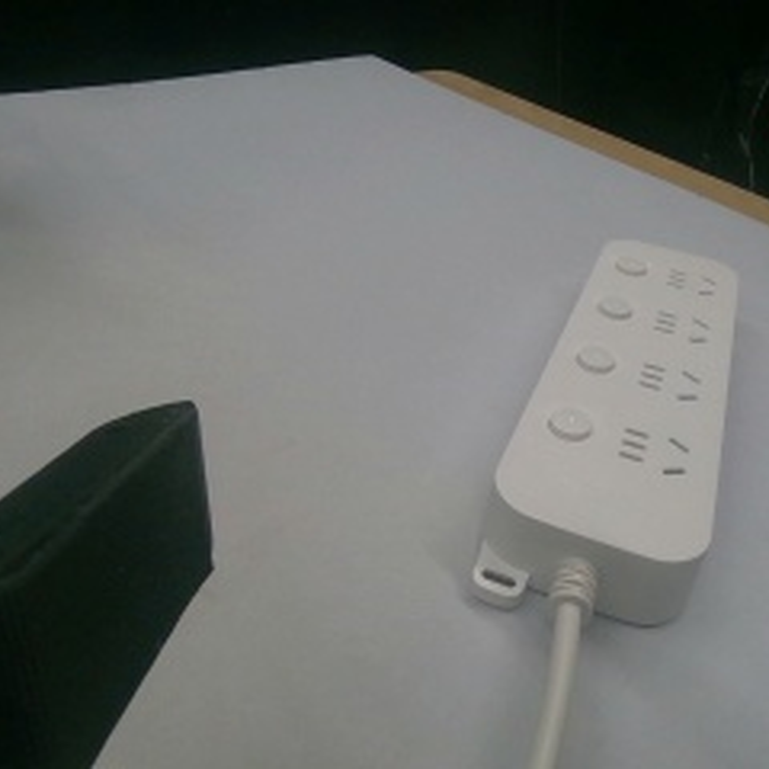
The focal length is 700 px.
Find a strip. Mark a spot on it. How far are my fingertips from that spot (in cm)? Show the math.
Where the fingertips would meet: pixel (502, 437), depth ≈ 11.2 cm
Strip: pixel (620, 424), depth ≈ 23.5 cm
Forward = object depth - fingertip depth = 23.5 - 11.2 = 12.3 cm
Right of the fingertips ≈ 5.0 cm
Down from the fingertips ≈ 0.5 cm
Total distance = √(forward² + right² + down²) = √(12.3² + 5.0² + 0.5²) = 13.3 cm
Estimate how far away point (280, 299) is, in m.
0.334
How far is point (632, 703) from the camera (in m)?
0.191
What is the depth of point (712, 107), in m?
1.970
